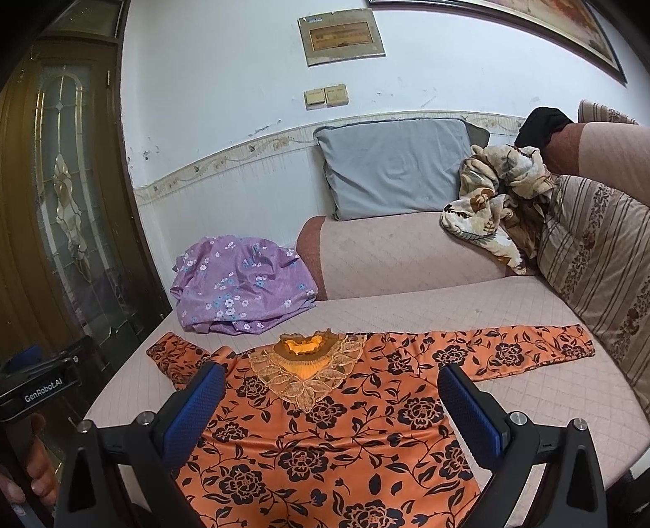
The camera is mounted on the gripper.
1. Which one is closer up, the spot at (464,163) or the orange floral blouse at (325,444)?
orange floral blouse at (325,444)
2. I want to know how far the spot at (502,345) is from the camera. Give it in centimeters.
44.3
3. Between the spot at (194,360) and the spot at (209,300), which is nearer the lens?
spot at (194,360)
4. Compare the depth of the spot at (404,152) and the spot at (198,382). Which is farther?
spot at (404,152)
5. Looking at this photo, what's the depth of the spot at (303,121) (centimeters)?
94.5
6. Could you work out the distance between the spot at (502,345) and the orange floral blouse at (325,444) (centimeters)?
42.2
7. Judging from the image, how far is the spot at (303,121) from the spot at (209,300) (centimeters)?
77.9
